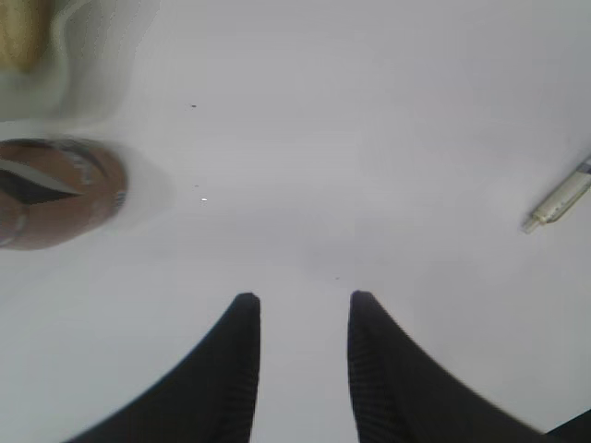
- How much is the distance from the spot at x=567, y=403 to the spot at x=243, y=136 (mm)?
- 307 mm
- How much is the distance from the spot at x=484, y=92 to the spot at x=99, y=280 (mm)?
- 289 mm
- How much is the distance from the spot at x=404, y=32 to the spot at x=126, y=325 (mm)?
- 273 mm
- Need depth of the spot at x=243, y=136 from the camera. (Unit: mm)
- 303 mm
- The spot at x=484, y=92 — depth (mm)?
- 302 mm
